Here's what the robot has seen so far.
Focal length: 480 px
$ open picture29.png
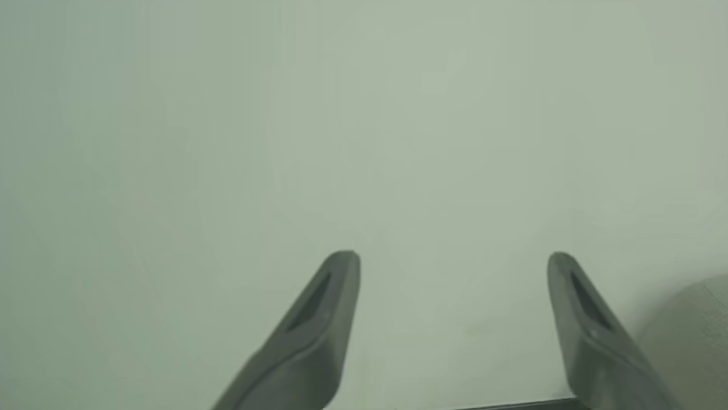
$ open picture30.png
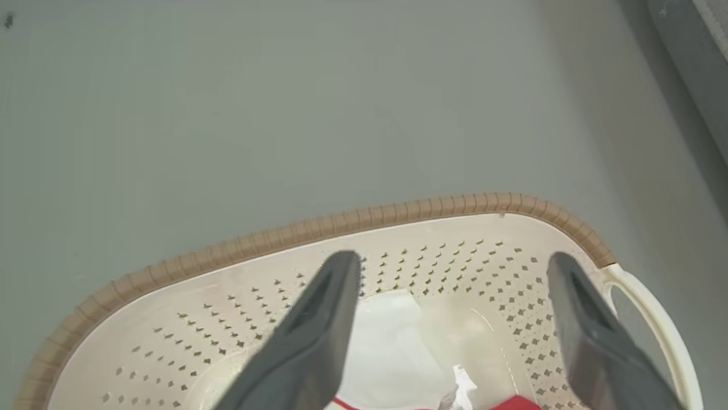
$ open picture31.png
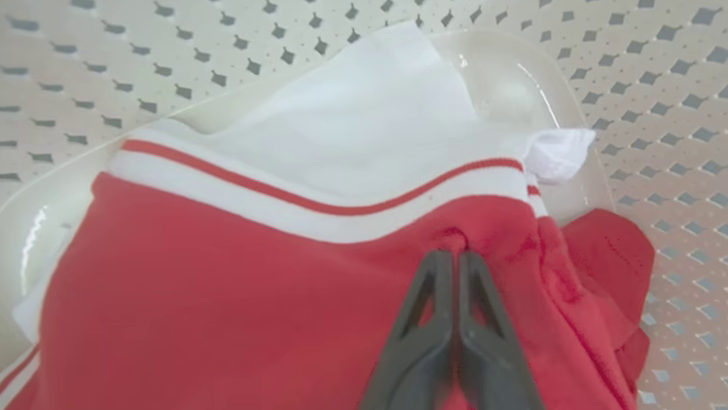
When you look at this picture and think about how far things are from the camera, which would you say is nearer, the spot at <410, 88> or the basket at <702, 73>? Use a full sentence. Looking at the spot at <410, 88> and the basket at <702, 73>, what sits nearer the lens is the basket at <702, 73>.
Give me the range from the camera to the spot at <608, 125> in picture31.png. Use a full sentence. Relative to the camera, the spot at <608, 125> in picture31.png sits at a depth of 7.3 inches.
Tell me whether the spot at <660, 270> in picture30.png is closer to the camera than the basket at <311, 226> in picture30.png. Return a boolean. False
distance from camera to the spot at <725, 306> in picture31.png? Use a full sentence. The camera is separated from the spot at <725, 306> in picture31.png by 6.3 inches.
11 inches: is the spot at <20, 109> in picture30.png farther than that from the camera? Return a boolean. True
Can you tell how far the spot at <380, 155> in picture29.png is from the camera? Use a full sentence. The camera is separated from the spot at <380, 155> in picture29.png by 20.8 inches.
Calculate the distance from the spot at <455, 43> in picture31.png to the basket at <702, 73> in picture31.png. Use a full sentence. The vector from the spot at <455, 43> in picture31.png to the basket at <702, 73> in picture31.png has a length of 3.5 inches.
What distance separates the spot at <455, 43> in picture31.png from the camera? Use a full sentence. The z-distance from the camera to the spot at <455, 43> in picture31.png is 7.3 inches.
